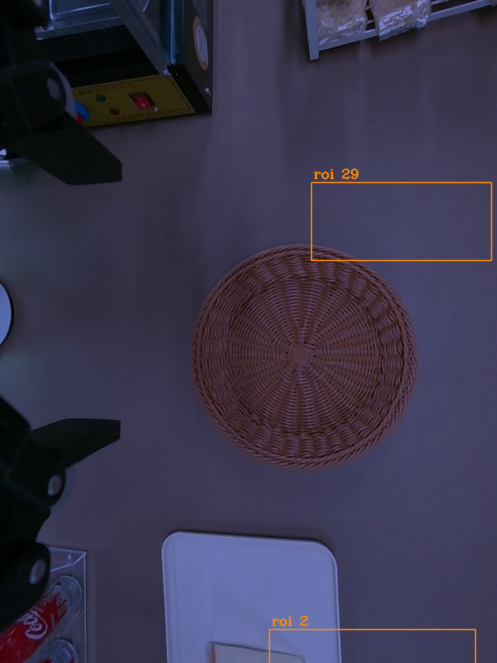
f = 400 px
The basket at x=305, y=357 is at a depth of 57 cm.
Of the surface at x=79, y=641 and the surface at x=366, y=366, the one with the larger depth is the surface at x=79, y=641.
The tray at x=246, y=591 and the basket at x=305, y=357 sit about 36 cm from each other.
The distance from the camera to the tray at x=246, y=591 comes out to 60 cm.
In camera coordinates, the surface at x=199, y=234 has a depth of 61 cm.
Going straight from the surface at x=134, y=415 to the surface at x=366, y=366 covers 37 cm.
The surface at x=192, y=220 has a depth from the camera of 62 cm.
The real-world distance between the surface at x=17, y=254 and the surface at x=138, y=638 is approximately 67 cm.
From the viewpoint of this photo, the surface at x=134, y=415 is 64 cm away.
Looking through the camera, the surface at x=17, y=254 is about 69 cm away.
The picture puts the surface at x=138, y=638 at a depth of 64 cm.
